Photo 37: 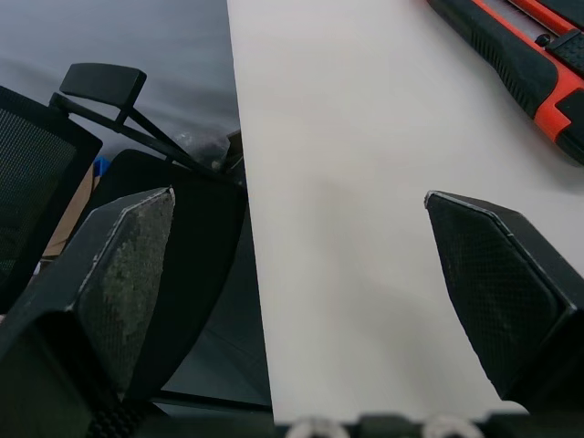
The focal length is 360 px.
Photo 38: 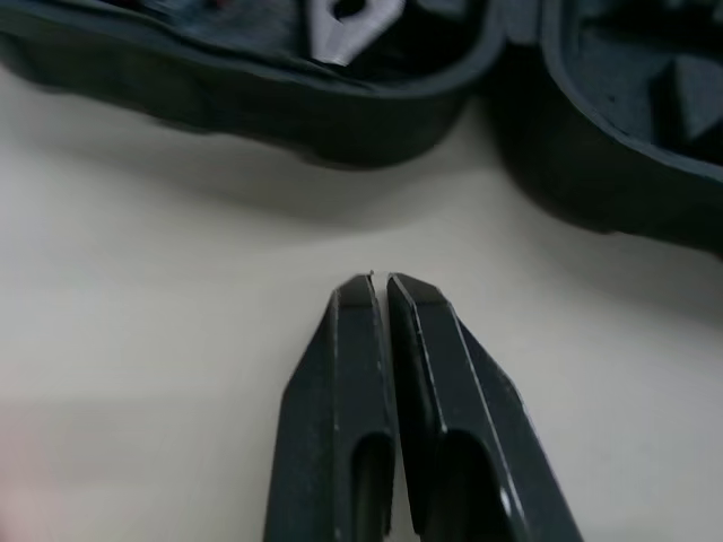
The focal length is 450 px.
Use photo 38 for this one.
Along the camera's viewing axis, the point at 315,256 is 10.6 centimetres out.
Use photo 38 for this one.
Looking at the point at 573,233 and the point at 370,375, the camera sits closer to the point at 370,375.
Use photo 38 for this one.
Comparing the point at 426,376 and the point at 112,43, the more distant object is the point at 112,43.
